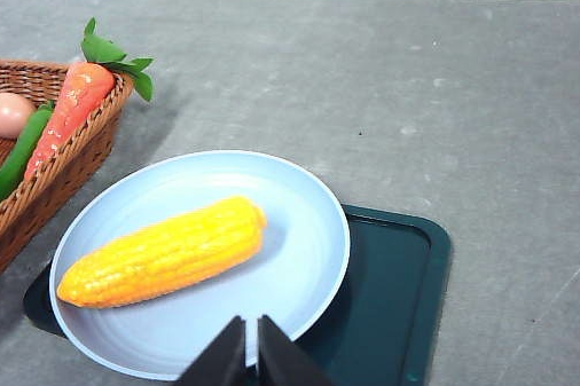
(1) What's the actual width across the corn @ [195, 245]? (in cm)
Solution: 4.3 centimeters.
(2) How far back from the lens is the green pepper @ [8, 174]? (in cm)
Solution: 43.0 centimeters.
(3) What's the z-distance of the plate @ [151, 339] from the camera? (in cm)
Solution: 32.2 centimeters.
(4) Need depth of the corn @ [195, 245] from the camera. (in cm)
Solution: 31.8 centimeters.
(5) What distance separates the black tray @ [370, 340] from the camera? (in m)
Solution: 0.307 meters.
